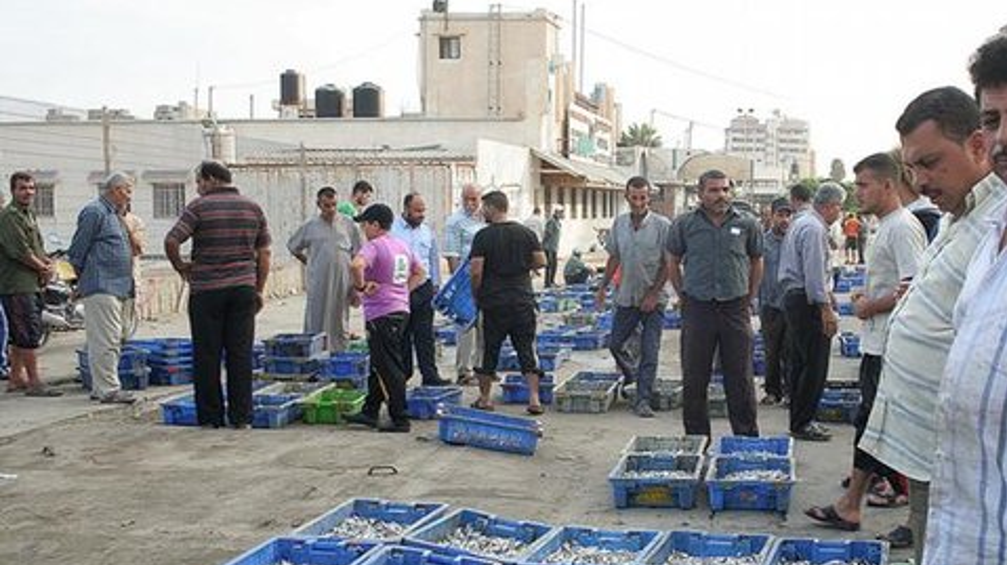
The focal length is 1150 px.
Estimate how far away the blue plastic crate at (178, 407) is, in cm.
952.3
